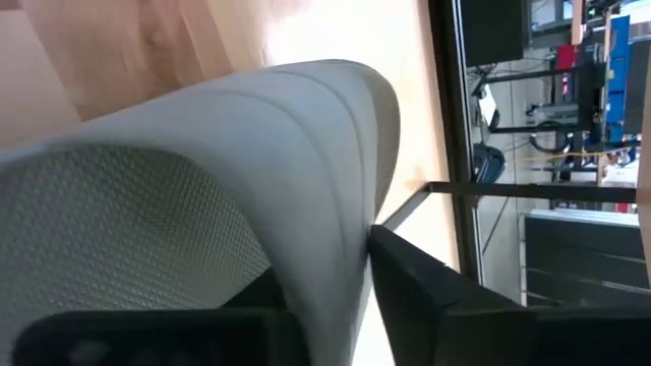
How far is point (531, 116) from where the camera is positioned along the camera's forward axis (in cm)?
383.7

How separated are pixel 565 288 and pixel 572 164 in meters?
1.30

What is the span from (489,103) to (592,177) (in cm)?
106.2

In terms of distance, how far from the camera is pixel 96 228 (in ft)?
0.28

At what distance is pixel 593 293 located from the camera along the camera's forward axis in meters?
3.10

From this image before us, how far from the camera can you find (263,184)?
0.239 ft

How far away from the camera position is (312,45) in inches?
6.53

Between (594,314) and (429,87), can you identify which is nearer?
(594,314)

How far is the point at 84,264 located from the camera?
0.09 meters

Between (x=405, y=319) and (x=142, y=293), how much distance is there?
7.7 centimetres

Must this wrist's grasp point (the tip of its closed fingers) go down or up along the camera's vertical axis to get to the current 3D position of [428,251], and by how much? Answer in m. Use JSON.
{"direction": "down", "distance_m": 0.044}

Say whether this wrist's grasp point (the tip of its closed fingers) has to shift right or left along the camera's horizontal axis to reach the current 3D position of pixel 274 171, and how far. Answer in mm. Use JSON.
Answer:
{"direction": "left", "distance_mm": 22}

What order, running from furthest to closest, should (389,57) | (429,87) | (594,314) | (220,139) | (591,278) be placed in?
(591,278), (429,87), (389,57), (220,139), (594,314)

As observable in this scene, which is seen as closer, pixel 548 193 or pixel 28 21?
pixel 28 21

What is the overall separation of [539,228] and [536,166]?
650mm

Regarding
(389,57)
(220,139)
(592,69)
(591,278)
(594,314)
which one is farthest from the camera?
(591,278)

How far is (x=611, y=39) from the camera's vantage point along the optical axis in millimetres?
2326

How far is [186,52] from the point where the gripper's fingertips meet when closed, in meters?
0.09

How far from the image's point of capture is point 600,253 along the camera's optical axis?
10.004 ft

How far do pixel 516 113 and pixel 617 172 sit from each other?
1440 millimetres

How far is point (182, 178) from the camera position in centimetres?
9.8

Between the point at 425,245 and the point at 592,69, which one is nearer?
the point at 425,245

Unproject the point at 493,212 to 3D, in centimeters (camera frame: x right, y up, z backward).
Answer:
(171.9, -31.7, -334.8)

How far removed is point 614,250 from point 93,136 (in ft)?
13.12

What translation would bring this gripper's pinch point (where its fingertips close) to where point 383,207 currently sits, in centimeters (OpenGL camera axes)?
(3.0, 0.0, -12.0)

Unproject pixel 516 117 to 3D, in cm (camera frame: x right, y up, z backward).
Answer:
(223.0, 74.9, -382.6)

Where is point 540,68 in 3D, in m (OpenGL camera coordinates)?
(1.921, 1.006, -2.915)
